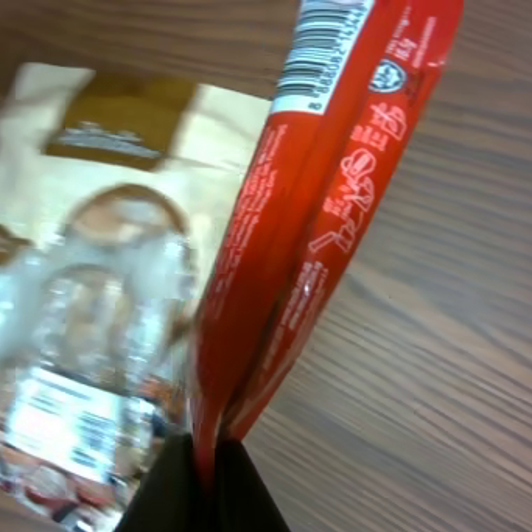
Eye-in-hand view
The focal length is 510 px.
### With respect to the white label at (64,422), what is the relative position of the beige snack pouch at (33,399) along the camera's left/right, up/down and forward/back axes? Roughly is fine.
14 millimetres left, 10 millimetres up and 2 millimetres forward

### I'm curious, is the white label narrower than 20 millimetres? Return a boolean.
false

